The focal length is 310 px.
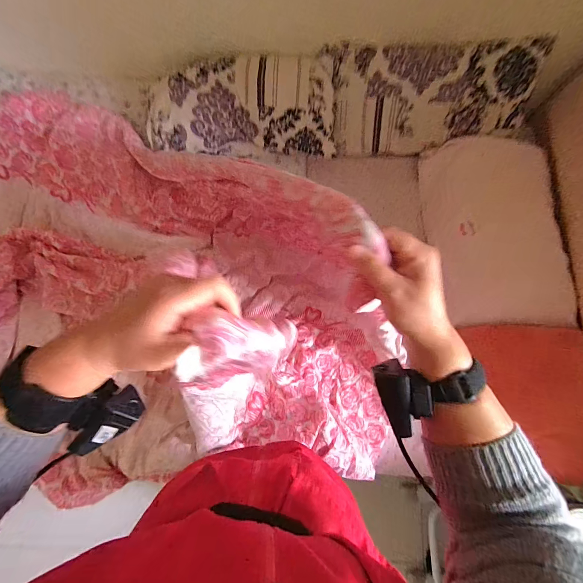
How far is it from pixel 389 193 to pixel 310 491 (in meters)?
0.947

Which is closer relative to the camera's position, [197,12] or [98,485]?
[98,485]

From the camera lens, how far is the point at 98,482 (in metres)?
0.791

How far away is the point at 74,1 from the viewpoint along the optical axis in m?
1.177

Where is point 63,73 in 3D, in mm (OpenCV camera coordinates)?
(-897, -860, 1229)

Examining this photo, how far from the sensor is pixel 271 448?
1.753ft

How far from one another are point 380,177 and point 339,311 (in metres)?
0.509

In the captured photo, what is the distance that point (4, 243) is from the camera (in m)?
0.799

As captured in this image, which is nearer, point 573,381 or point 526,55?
point 573,381

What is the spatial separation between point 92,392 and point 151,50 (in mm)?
1711

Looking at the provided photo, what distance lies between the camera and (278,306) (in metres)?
0.907

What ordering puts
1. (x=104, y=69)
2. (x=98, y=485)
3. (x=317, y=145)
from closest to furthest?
1. (x=98, y=485)
2. (x=317, y=145)
3. (x=104, y=69)

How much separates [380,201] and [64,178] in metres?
0.981

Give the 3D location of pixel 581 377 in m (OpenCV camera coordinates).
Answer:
(0.734, 0.217, 0.790)

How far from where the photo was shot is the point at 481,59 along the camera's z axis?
88.9cm

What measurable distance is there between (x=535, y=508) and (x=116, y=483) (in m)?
0.924

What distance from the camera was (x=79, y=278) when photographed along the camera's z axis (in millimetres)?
832

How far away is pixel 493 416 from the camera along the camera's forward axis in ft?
0.929

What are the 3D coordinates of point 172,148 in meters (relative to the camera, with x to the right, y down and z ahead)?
(-0.357, -0.427, 0.931)

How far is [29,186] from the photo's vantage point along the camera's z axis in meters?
0.898

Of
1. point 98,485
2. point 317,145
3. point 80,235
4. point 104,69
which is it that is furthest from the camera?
point 104,69

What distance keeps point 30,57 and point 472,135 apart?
5.088 ft

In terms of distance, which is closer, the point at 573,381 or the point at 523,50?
the point at 573,381
